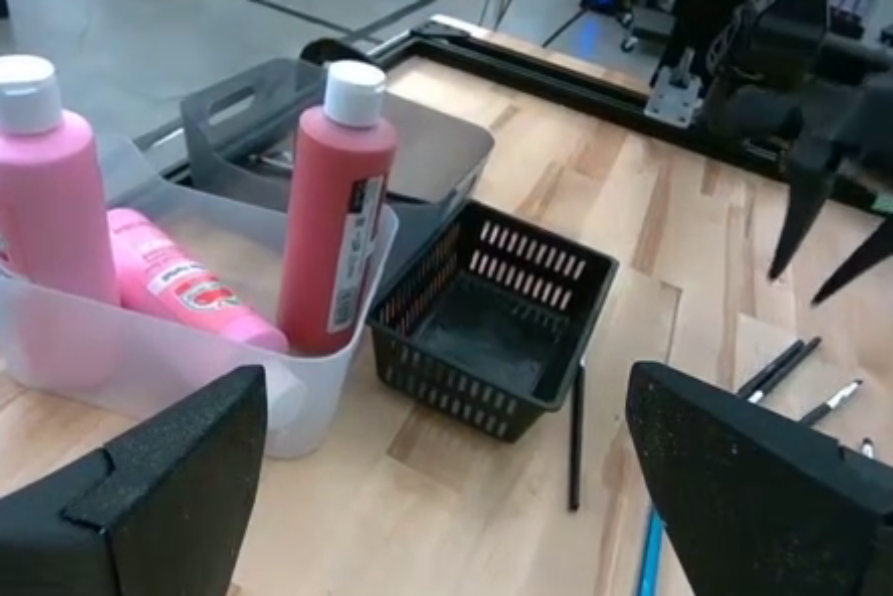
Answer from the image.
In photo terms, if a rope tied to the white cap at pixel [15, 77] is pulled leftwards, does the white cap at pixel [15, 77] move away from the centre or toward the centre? away from the centre
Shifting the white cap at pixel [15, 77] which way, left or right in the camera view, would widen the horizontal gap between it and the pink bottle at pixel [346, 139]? left
